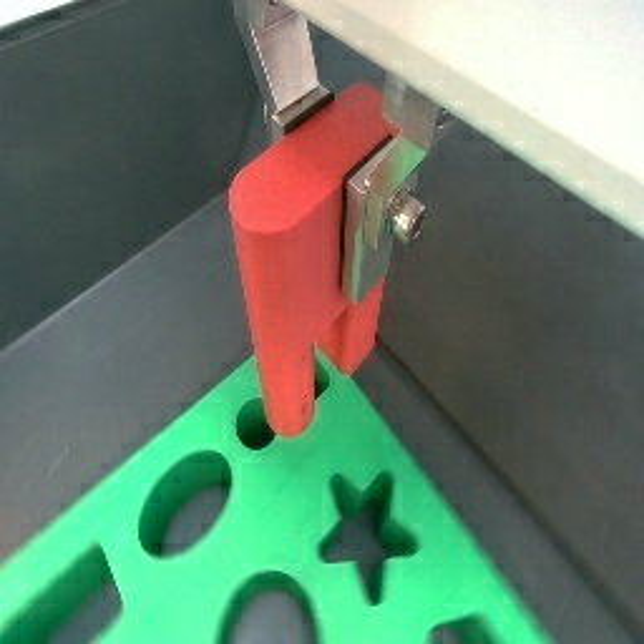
Estimate depth: the spot at pixel (x=49, y=84). Use a full sentence.
Looking through the camera, the spot at pixel (x=49, y=84) is about 27.6 centimeters away.
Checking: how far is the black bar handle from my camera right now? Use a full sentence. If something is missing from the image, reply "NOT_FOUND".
NOT_FOUND
Find a star cut-out and give the pixel. If something is missing from the image, reply "NOT_FOUND".
(x=363, y=527)
